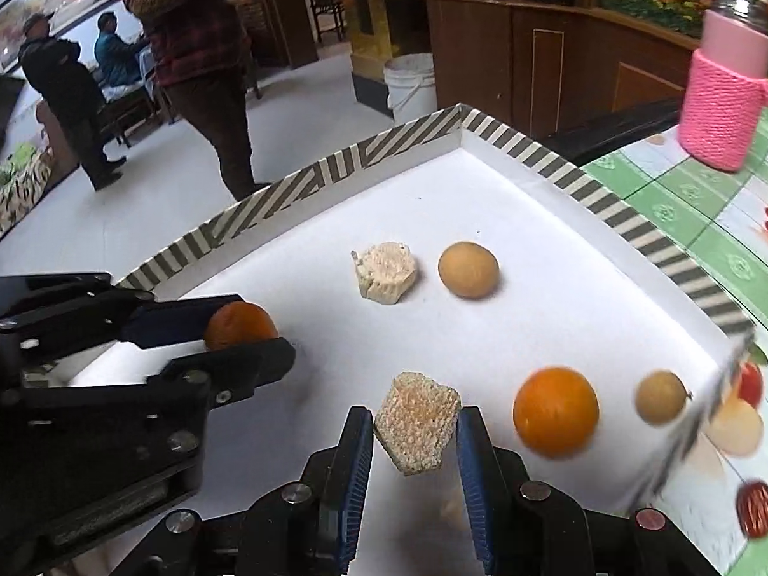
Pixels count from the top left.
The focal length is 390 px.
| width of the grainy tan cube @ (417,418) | 2.4 cm |
